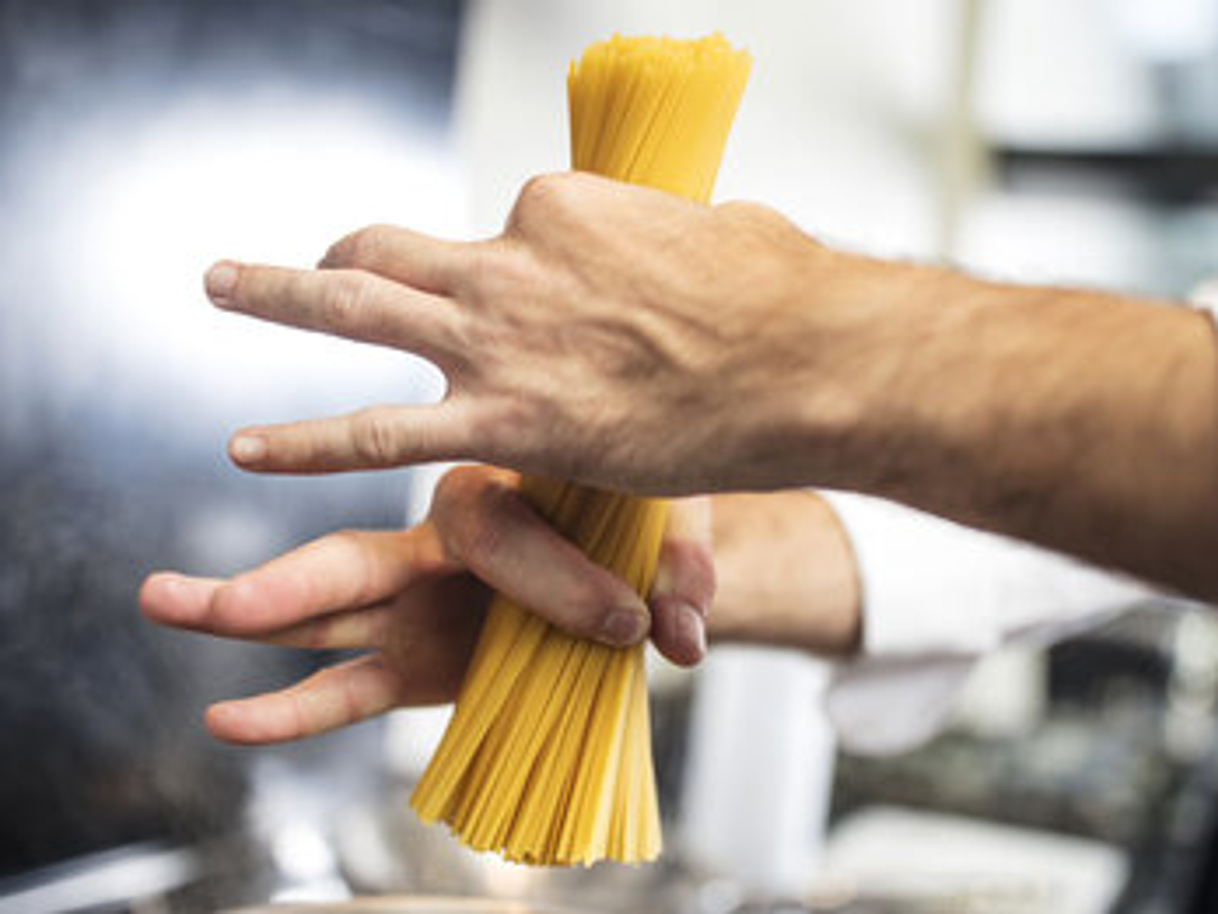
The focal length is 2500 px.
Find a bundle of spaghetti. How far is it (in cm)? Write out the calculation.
Location: (530, 674)
Edge pixels: (530, 863), (670, 43)
Apparent span = √((670 - 530)² + (863 - 43)²) = 832 px
Real span ≈ 26.3 cm
Depth = focal length × real span / apparent span = 2500 × 26.3 / 832 = 79.0 cm
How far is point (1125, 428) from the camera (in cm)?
70.4
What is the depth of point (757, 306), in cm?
71.9
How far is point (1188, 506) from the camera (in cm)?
70.8
